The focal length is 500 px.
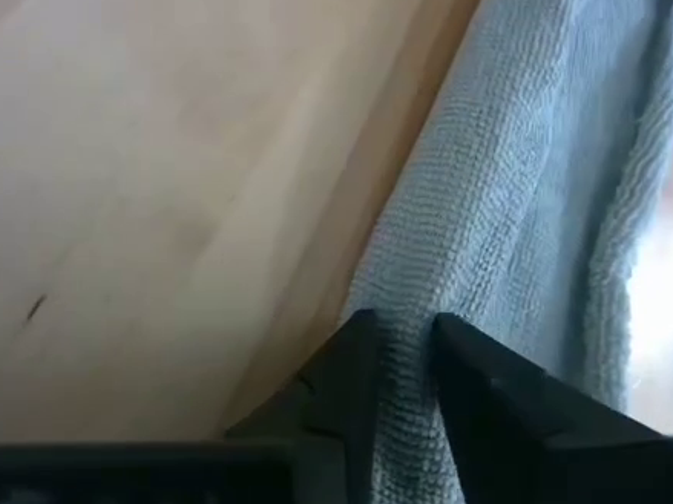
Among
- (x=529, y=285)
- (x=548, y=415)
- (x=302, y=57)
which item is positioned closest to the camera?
(x=548, y=415)

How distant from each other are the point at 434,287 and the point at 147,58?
0.072 metres

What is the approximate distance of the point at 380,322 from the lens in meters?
0.105

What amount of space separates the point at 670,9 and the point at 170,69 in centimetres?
19.2

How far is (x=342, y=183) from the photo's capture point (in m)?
0.114

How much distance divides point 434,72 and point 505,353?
8.5 centimetres

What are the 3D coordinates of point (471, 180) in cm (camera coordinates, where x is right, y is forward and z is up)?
(3.3, 11.9, 1.7)

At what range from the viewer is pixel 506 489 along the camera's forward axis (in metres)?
0.067

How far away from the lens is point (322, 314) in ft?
0.353

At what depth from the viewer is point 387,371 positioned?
101mm

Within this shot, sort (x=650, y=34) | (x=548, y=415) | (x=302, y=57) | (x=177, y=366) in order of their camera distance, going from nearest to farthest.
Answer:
(x=548, y=415)
(x=177, y=366)
(x=302, y=57)
(x=650, y=34)

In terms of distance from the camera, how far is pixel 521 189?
5.07 inches

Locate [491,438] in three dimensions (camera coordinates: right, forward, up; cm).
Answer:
(2.3, 7.2, -2.7)

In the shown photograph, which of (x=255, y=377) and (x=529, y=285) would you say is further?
(x=529, y=285)

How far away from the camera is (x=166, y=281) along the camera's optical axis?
0.091 m

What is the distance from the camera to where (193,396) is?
0.091 metres

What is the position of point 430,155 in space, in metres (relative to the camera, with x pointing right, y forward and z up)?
(0.023, 0.122, 0.024)

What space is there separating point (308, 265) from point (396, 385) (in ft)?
0.101

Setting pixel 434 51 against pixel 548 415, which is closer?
pixel 548 415

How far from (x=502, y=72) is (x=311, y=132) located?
5.8 cm

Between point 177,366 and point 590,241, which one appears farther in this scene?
point 590,241

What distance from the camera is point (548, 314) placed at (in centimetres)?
13.6
